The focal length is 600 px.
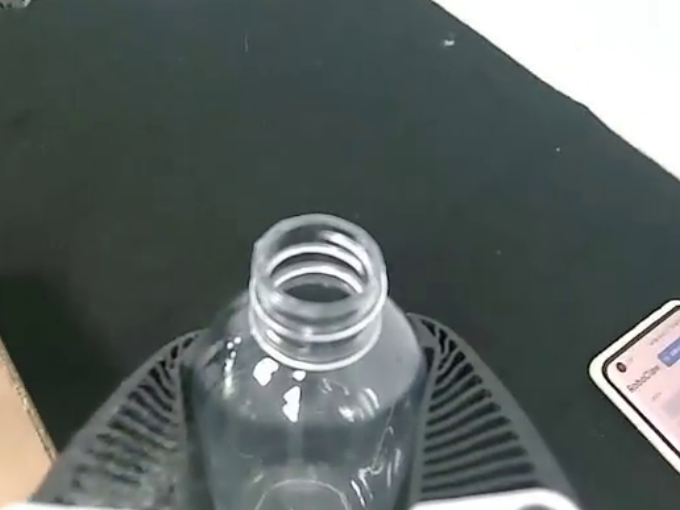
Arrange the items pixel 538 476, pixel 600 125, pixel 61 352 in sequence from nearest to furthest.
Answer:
pixel 538 476, pixel 61 352, pixel 600 125

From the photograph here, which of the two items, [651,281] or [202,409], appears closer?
[202,409]

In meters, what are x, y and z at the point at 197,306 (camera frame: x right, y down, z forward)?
(-0.067, 0.024, 0.279)

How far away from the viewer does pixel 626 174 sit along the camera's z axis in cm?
34.4

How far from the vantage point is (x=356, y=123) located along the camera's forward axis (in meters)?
0.35

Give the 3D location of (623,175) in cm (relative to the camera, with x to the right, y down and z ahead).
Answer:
(16.2, -4.5, 34.3)

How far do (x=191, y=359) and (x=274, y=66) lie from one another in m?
0.28

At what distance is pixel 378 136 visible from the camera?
34.2cm

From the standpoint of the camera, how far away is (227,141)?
33.2 cm

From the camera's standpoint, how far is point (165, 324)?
0.27 meters

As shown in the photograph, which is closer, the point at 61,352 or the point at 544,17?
the point at 61,352

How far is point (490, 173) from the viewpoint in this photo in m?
0.34

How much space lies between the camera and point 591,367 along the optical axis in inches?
10.98

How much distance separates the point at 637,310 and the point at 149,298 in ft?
0.77

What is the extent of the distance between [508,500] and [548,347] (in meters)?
0.22

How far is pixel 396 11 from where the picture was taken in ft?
1.32

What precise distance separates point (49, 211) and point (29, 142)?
0.161 feet

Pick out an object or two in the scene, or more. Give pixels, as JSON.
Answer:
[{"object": "uncapped clear bottle", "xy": [310, 410]}]
